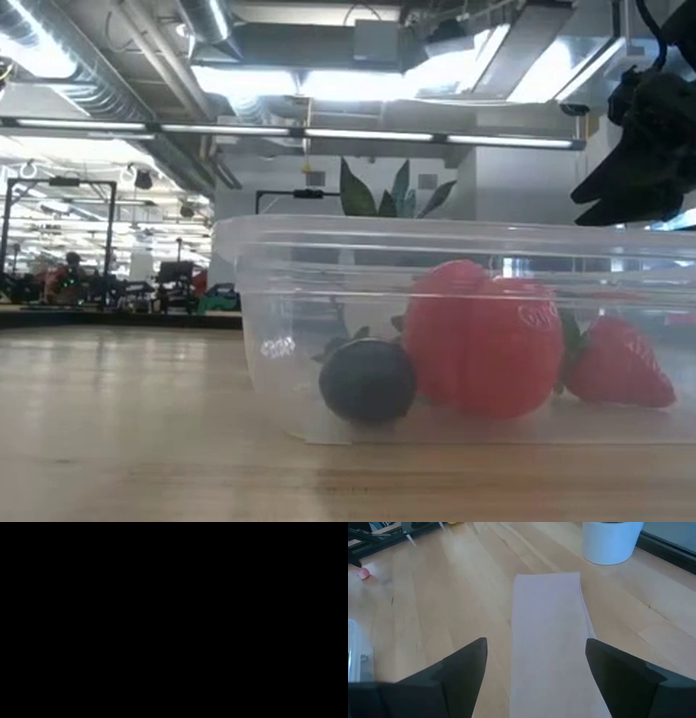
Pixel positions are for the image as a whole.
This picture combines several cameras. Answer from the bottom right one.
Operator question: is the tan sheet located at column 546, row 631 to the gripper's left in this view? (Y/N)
N

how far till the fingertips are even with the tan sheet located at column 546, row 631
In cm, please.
13

